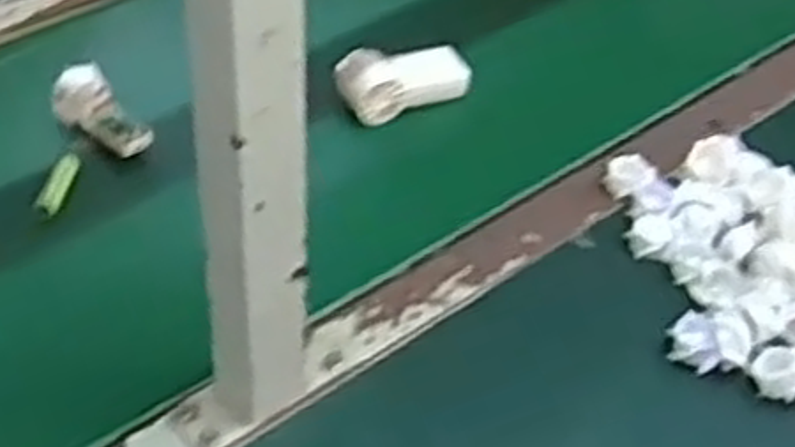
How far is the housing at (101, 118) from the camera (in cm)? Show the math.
Opposite edges: (62, 71), (135, 158)
Real size ≈ 8.3 cm
Apparent size = sqrt((135 - 62)^2 + (158 - 71)^2) = 114 px
Focal length ≈ 1200 px
Distance from the camera = focal length * real size / apparent size = 1200 * 8.3 / 114 = 87.4 cm
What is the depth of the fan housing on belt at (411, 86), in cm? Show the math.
Opposite edges: (342, 102), (466, 61)
Real size ≈ 9.9 cm
Apparent size = sqrt((466 - 342)^2 + (102 - 61)^2) = 131 px
Distance from the camera = focal length * real size / apparent size = 1200 * 9.9 / 131 = 90.7 cm
